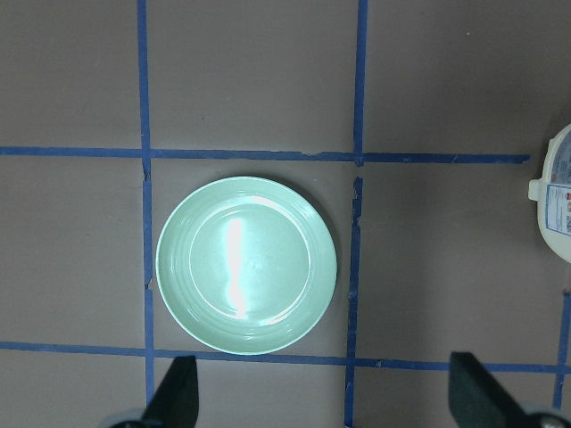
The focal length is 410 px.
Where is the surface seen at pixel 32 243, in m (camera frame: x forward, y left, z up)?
(0.496, 0.306, -0.034)

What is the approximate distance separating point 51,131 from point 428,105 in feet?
1.40

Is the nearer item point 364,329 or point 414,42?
point 414,42

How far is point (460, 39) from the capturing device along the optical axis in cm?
44.0

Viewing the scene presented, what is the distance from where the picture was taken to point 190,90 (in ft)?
1.52

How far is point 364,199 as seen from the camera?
0.47 metres

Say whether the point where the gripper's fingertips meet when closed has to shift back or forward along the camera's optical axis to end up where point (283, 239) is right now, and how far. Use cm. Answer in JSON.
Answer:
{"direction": "forward", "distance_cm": 31.2}

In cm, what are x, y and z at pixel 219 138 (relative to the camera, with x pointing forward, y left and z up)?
(46.7, 7.7, 8.7)

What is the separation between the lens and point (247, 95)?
46.0cm

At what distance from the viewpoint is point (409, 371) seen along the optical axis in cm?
49.1

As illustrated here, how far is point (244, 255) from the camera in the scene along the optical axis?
1.568 ft

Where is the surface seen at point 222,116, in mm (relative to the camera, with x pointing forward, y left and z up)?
(464, 73, 112)

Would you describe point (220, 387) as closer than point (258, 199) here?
No

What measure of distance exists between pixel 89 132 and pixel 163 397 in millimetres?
429

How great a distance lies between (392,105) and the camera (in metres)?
0.45

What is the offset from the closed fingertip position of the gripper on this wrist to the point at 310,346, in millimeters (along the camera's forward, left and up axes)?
(333, -14, -99)

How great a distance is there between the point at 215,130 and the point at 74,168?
0.17 m

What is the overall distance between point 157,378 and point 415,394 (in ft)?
1.03

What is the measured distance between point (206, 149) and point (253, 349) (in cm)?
23.6

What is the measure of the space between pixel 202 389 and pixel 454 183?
0.39 meters

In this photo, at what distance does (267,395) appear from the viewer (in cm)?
50.4

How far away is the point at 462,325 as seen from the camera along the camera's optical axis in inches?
18.92

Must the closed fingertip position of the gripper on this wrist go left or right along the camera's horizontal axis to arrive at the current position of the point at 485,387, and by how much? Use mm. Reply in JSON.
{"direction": "right", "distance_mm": 46}

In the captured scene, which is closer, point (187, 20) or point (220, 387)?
point (187, 20)

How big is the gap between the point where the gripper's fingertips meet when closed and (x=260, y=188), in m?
0.31
